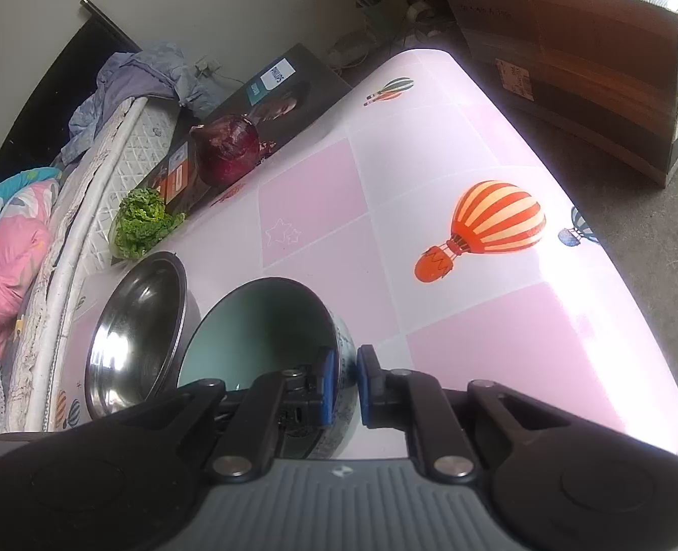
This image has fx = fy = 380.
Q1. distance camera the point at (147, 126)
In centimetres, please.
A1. 115.0 centimetres

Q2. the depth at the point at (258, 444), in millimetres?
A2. 63 millimetres

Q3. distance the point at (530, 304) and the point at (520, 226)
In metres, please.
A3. 0.055 metres

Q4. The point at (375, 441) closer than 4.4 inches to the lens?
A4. nope

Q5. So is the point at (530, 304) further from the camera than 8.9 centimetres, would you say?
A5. yep

